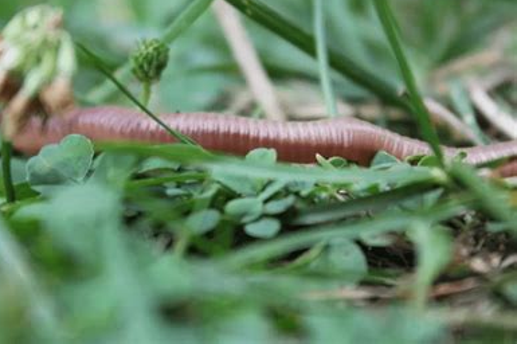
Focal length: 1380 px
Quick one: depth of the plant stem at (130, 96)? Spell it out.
Twenty-one centimetres.
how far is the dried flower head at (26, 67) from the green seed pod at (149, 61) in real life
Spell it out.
Four centimetres.
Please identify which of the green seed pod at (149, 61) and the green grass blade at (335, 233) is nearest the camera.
The green grass blade.
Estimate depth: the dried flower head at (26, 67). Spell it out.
Eighteen centimetres.
